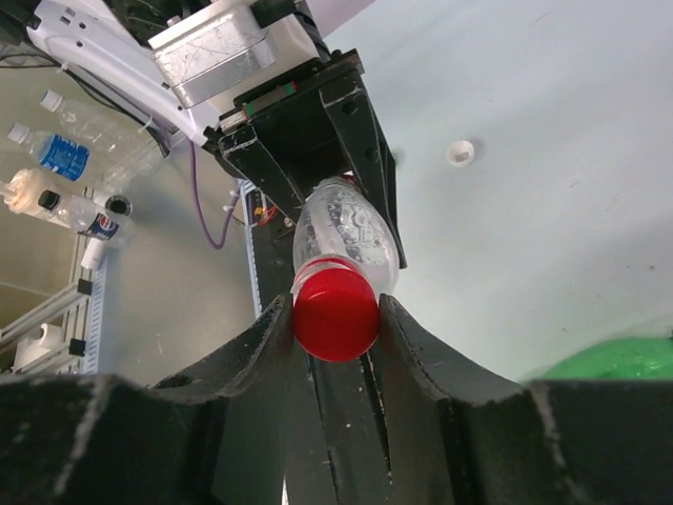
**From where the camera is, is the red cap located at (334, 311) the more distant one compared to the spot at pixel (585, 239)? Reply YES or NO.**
NO

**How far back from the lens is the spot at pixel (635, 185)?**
approx. 37.5 cm

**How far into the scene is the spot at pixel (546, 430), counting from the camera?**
approx. 3.2 cm

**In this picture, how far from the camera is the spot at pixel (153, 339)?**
approx. 63.7 cm

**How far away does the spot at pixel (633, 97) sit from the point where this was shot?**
approx. 40.7 cm

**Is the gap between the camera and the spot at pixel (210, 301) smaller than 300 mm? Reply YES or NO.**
NO

